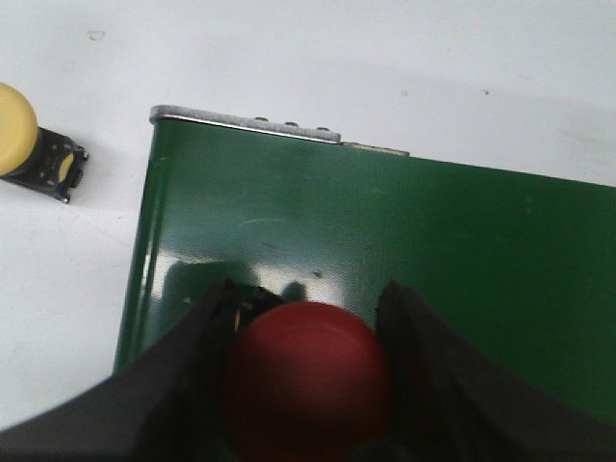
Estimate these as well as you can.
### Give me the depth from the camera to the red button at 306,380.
10.4 cm

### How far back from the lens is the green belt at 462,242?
20.9 cm

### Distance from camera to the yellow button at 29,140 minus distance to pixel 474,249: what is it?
-2.9 cm

